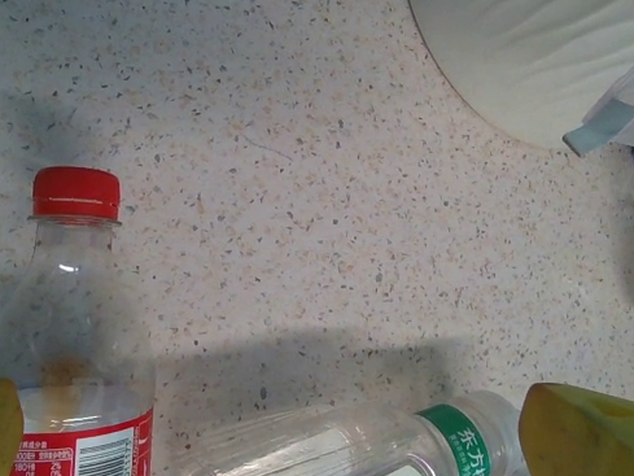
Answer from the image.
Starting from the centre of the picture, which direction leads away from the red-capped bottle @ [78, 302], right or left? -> right
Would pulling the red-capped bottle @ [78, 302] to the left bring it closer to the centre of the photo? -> no
